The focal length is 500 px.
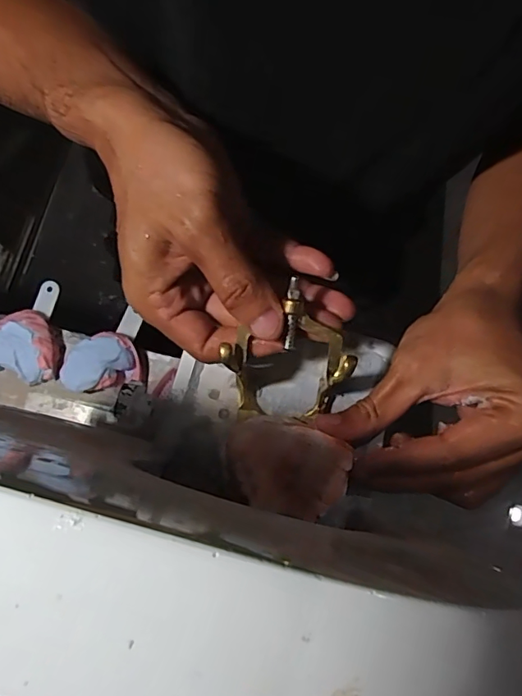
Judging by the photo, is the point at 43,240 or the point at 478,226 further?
the point at 43,240

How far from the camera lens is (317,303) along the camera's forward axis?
25.9 centimetres

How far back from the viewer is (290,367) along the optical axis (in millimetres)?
301

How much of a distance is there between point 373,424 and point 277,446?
5.2 centimetres

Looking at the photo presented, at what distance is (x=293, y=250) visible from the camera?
26.1 cm

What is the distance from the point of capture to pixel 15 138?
1291 millimetres

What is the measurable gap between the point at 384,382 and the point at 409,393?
0.014 meters

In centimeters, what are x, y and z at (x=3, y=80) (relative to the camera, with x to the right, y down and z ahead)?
(-15.7, -16.1, 30.6)

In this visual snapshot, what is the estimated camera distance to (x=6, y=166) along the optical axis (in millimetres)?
1277

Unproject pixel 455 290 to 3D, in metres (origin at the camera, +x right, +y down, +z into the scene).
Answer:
(0.109, -0.031, 0.289)

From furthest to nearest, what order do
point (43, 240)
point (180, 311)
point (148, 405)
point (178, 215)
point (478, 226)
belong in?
point (43, 240)
point (478, 226)
point (148, 405)
point (180, 311)
point (178, 215)

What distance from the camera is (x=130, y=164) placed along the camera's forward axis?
0.766 feet

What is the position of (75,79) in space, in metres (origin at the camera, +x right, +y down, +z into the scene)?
(-0.097, -0.139, 0.265)

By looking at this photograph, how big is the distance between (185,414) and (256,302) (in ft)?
0.318

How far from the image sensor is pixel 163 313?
0.253 metres

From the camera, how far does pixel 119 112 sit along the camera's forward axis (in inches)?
9.48

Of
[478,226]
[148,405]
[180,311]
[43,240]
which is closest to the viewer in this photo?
[180,311]

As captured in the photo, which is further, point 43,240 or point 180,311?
point 43,240

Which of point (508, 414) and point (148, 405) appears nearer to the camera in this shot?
point (508, 414)

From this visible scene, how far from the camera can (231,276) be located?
0.753ft

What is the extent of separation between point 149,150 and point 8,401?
33.6 cm

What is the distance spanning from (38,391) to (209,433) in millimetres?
255

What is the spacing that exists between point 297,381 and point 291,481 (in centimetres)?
6.1
